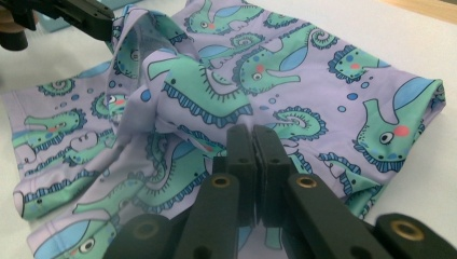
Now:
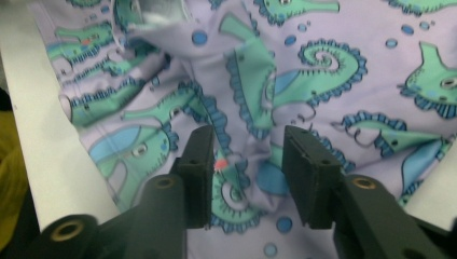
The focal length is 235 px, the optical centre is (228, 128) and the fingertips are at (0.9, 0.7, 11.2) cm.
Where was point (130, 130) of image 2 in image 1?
[80, 224]
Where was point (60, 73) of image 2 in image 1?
[24, 162]
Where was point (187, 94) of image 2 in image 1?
[135, 184]
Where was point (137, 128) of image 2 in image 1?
[86, 222]
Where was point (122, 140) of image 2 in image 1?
[70, 237]
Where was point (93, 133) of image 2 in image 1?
[41, 232]
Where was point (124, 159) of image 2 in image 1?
[70, 256]
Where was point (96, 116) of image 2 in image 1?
[48, 208]
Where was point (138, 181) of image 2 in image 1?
out of view
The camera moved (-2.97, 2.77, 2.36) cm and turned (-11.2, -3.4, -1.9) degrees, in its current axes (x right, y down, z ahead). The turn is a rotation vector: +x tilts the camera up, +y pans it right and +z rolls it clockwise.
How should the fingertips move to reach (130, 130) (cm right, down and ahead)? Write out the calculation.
Match in image 1: (80, 224)
Lens distortion: small
Corrected for the turn = (80, 224) rotated by (11.2, 3.4, 1.9) degrees = (104, 167)
Disparity in y = 167 − 130 = 37 px
Pixels from centre = 167 − 128 = 39 px
Depth = (focal length × move down − pixels from centre × move ahead) ÷ disparity = (235 × 2.77 − 39 × 2.36) ÷ 37 = (650.95 − 92.04) ÷ 37 = 558.91 ÷ 37 = 15.1 cm
Right of the camera = (x − centre x) × depth ÷ focal length = (130 − 228) × 15.1 ÷ 235 = -6.3 cm
Down from the camera = (y − centre y) × depth ÷ focal length = (130 − 128) × 15.1 ÷ 235 = 0.1 cm
From the fingertips = (right, down, depth) − fingertips = (-6.3, 0.1, 15.1) − (0.9, 0.7, 11.2) = (-7.2, -0.6, 3.9) cm
Would the fingertips close on that exact spot? no
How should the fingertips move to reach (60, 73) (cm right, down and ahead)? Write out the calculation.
Match in image 1: (24, 162)
Lens distortion: small
Corrected for the turn = (24, 162) rotated by (11.2, 3.4, 1.9) degrees = (48, 109)
Disparity in y = 109 − 73 = 36 px
Pixels from centre = 109 − 128 = -19 px
Depth = (focal length × move down − pixels from centre × move ahead) ÷ disparity = (235 × 2.77 − (-19) × 2.36) ÷ 36 = (650.95 − (-44.84)) ÷ 36 = 695.79 ÷ 36 = 19.3 cm
Right of the camera = (x − centre x) × depth ÷ focal length = (60 − 228) × 19.3 ÷ 235 = -13.8 cm
Down from the camera = (y − centre y) × depth ÷ focal length = (73 − 128) × 19.3 ÷ 235 = -4.5 cm
From the fingertips = (right, down, depth) − fingertips = (-13.8, -4.5, 19.3) − (0.9, 0.7, 11.2) = (-14.7, -5.2, 8.1) cm
Would the fingertips close on that exact spot? no
